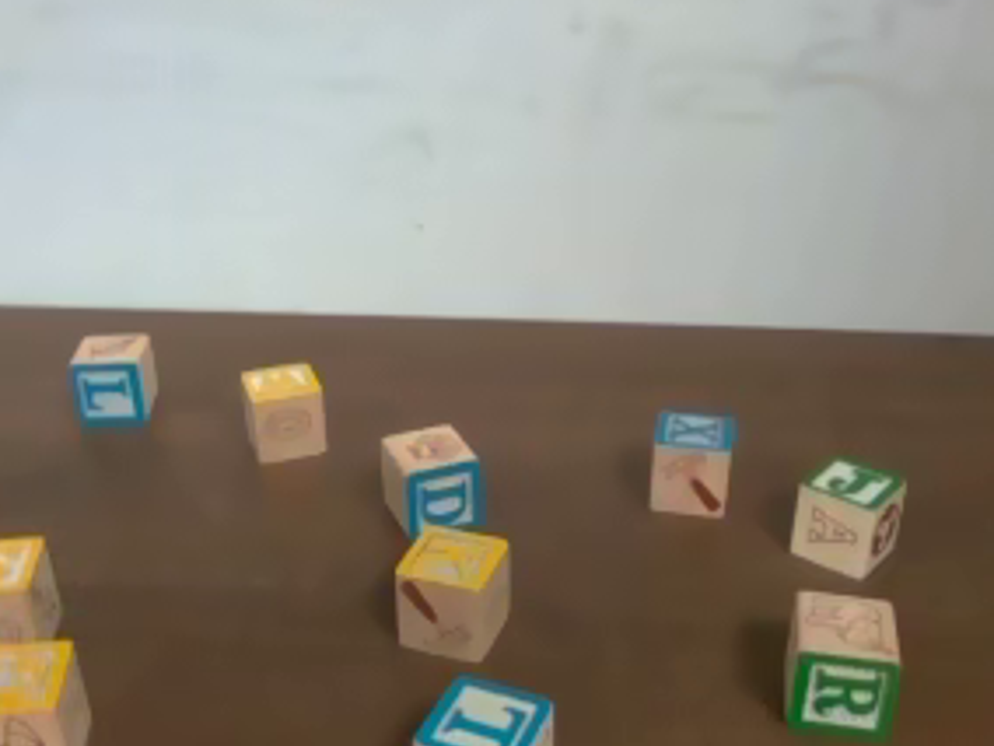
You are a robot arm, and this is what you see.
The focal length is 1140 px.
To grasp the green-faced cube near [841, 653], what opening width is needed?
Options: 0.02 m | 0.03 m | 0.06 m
0.03 m
